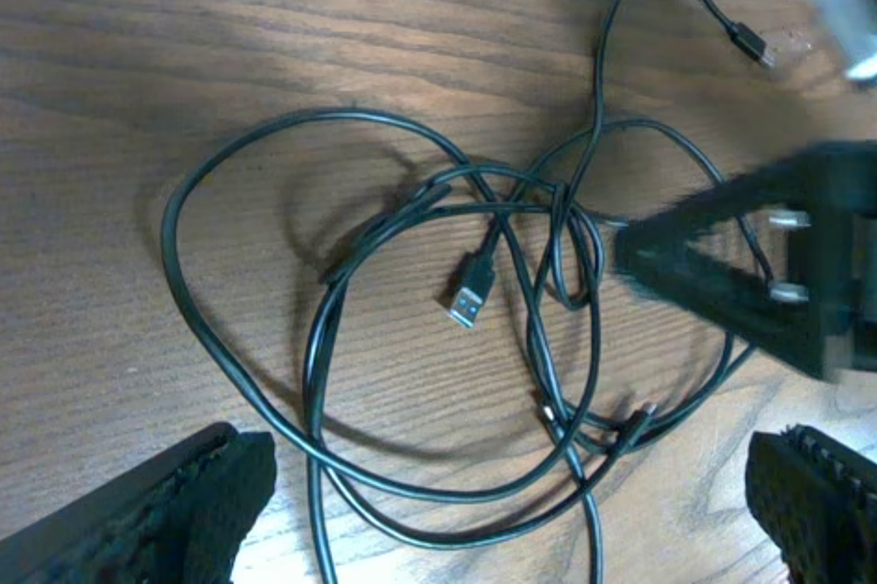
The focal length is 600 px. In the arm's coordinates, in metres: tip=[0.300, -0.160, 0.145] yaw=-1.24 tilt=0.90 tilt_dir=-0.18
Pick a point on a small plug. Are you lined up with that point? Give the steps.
Small plug: at (475, 288)
Going straight down, the gripper lands at: (297, 445)
Error right in the picture ≈ 0.069 m
Error up in the picture ≈ 0.066 m
Picture right, in the arm's axes = (cos(yaw), sin(yaw)) = (cos(-1.24), sin(-1.24)) = (0.325, -0.946)
Picture up, in the arm's axes = (-sin(yaw), cos(yaw)) = (0.946, 0.325)
Move = error right × picture right + error up × picture up = 0.069 × (0.325, -0.946) + 0.066 × (0.946, 0.325) = (0.085, -0.044) m
New position = tip + move = (0.300, -0.160) + (0.085, -0.044) = (0.385, -0.204) m
Distance to move = √(0.085² + (-0.044)²) = 0.096 m
Lined up (within 0.02 m)? 0.096 ≥ 0.02, so no
